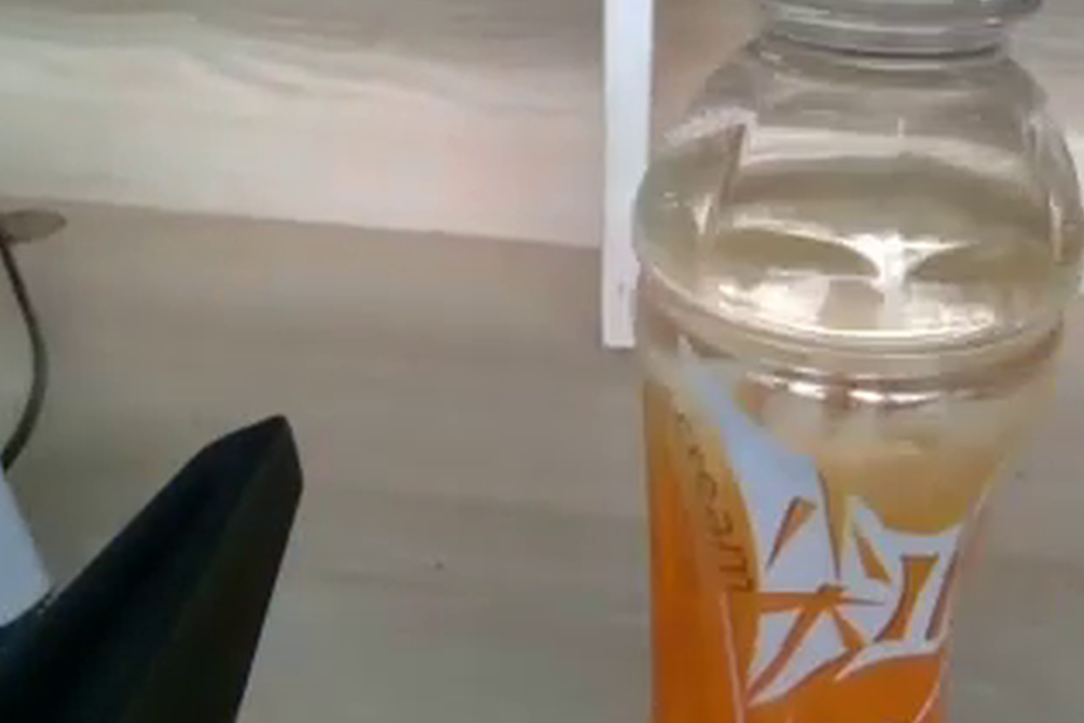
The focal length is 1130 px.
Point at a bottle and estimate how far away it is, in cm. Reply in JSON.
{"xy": [858, 222], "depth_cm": 14.1}
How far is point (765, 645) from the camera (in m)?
0.184
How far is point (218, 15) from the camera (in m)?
0.559
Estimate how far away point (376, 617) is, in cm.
35.3
